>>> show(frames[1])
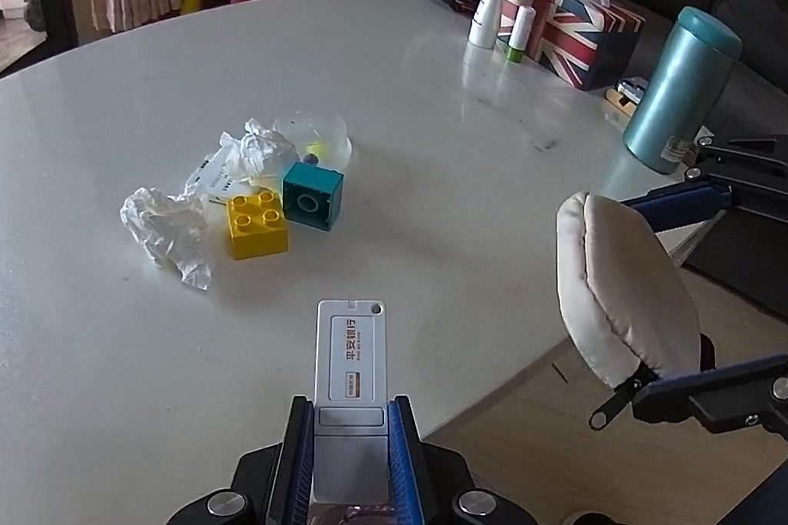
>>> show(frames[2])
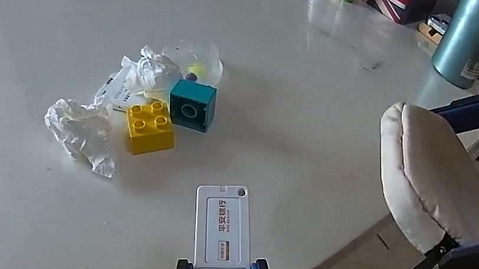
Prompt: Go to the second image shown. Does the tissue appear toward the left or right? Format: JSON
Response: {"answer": "left"}

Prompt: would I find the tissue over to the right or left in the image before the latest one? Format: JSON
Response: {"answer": "left"}

